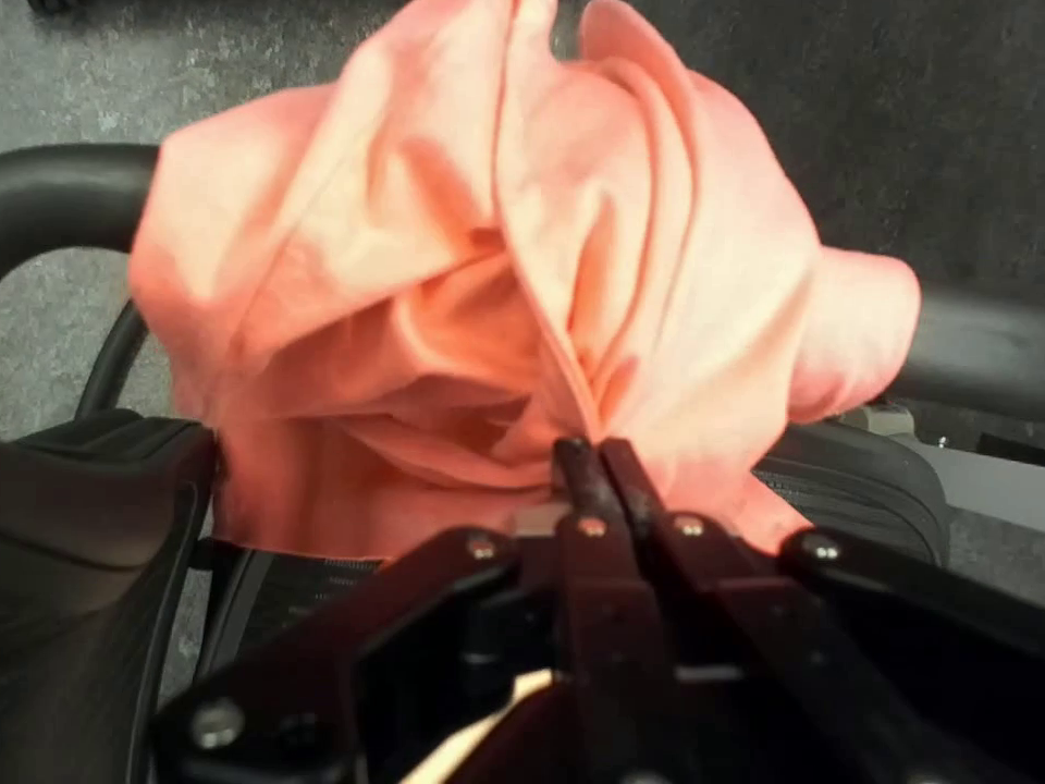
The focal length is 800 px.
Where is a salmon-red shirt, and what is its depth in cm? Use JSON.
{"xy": [393, 272], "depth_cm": 16.4}
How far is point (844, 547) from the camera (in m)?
0.119
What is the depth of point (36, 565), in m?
0.179
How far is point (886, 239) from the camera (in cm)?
90.7
